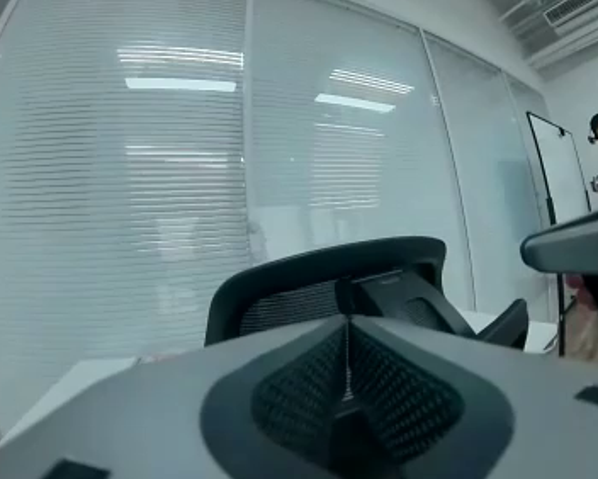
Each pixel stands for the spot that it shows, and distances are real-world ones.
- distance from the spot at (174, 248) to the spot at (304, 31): 1.07 m.
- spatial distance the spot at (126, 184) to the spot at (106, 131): 0.20 m.
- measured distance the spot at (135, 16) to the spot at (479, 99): 2.06 m.
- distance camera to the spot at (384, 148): 1.06 m.
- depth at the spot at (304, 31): 0.94 m.
